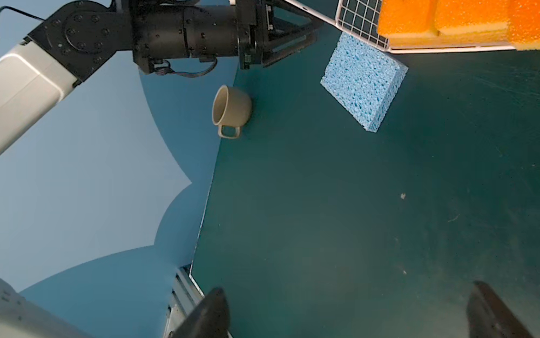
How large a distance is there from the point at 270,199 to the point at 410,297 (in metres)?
0.27

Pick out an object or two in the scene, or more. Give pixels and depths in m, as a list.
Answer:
- beige cup (231,107): 0.640 m

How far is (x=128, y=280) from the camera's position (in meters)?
0.83

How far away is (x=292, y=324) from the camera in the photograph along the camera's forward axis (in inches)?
18.50

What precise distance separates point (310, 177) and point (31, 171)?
51.1 centimetres

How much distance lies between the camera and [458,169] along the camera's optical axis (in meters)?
0.29

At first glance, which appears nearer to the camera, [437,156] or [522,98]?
[522,98]

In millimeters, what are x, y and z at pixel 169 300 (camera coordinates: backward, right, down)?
(-878, -200, 251)

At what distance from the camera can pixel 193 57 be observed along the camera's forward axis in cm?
41.3

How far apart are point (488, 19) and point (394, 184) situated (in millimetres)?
168

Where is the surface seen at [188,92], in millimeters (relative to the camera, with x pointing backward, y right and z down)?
(-794, -166, -155)

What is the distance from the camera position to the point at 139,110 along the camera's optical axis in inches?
30.13

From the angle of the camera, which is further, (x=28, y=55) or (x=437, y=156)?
(x=28, y=55)

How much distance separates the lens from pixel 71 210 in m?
0.76

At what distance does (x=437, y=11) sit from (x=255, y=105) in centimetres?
41.0

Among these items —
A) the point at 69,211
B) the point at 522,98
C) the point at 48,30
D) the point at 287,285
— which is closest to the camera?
the point at 522,98

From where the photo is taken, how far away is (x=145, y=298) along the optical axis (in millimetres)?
854

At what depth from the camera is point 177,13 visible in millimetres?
395
